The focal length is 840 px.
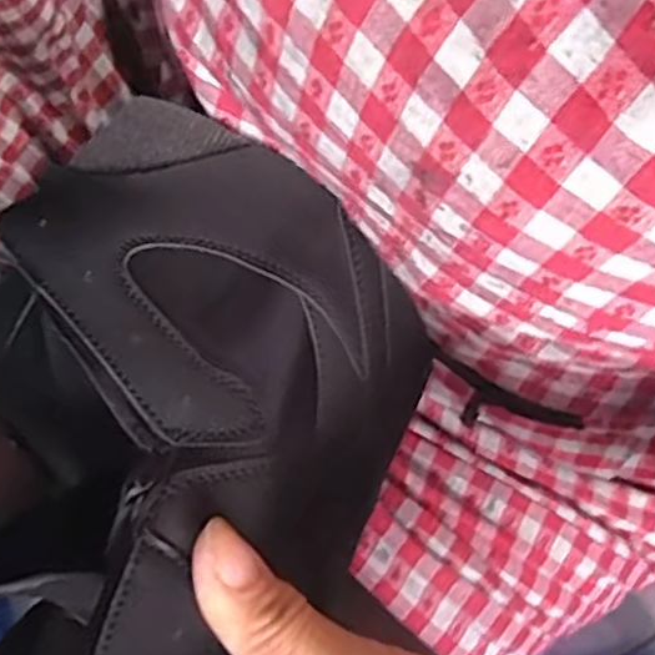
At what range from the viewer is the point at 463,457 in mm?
373

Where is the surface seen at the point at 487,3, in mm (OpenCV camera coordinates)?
(30, -61, 161)

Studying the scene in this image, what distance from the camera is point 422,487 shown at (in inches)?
14.52

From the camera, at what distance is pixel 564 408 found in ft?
1.044

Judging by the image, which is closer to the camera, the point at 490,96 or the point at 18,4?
the point at 490,96

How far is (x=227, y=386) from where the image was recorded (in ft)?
0.804

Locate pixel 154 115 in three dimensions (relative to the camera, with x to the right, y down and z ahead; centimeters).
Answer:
(-5.7, -6.9, 27.2)

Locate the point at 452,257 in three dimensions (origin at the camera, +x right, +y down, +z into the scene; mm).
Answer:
(32, -18, 218)

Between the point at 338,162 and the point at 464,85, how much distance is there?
0.058 m

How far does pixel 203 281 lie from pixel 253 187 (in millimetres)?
36

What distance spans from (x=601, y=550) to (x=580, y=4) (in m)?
0.295

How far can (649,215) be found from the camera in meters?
0.160

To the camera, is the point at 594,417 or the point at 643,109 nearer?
the point at 643,109

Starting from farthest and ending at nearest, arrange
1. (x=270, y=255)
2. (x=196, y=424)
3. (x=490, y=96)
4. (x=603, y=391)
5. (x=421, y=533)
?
(x=421, y=533), (x=603, y=391), (x=270, y=255), (x=196, y=424), (x=490, y=96)

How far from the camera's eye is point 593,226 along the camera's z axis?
17.2 cm

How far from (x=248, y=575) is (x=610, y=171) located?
0.438 feet

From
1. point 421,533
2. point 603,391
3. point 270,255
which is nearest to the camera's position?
point 270,255

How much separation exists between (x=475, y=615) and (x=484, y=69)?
10.48 inches

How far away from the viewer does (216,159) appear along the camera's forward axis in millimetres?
272

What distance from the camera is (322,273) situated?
0.894 feet

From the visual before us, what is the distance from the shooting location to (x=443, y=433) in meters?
0.374

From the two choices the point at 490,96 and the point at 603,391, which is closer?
the point at 490,96

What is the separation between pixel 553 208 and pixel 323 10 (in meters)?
0.067
